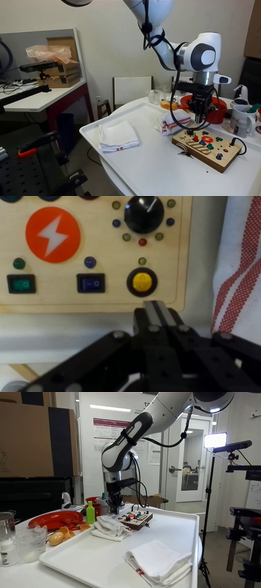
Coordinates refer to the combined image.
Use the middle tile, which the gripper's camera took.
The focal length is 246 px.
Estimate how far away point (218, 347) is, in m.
0.108
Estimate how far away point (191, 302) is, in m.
0.213
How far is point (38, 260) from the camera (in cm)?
18.3
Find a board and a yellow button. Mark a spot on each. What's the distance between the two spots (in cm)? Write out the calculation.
Board: at (53, 273), depth ≈ 18.6 cm
Yellow button: at (142, 282), depth ≈ 18.1 cm
Offset across the image ≈ 6.7 cm
Depth offset = 18.6 − 18.1 = 0.5 cm
Straight-line distance = √(offset across the image² + depth offset²) = √(6.7² + 0.5²) = 6.7 cm
